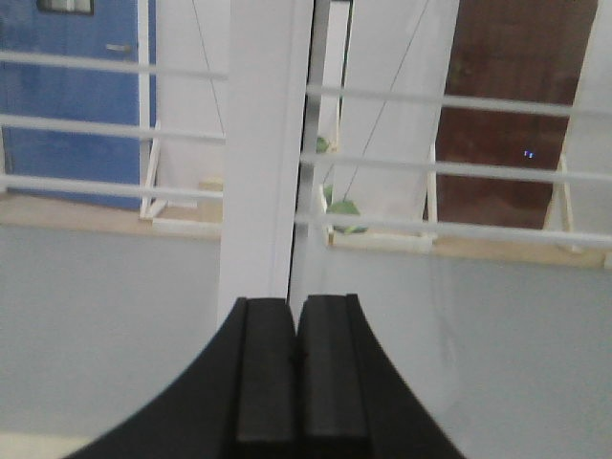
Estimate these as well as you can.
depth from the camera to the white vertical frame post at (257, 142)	49 cm.
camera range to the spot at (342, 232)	52 cm.
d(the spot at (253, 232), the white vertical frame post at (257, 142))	10 cm.
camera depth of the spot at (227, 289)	53 cm.
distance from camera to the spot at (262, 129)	48 cm.
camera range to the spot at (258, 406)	8 cm.
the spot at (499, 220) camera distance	51 cm.
